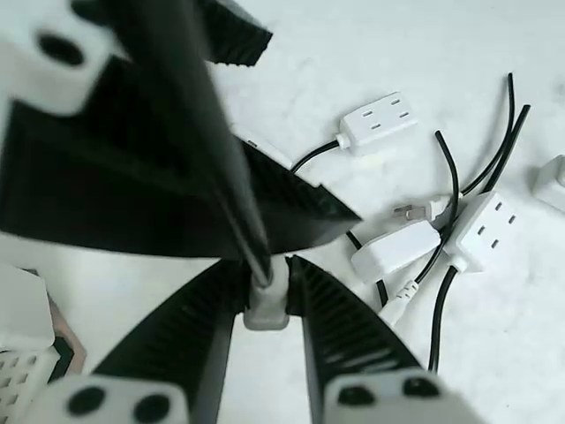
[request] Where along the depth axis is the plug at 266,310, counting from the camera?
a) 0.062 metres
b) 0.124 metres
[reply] b)
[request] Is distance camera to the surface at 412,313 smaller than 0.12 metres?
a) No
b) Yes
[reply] a)
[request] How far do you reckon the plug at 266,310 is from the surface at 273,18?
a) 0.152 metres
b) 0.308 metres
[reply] b)
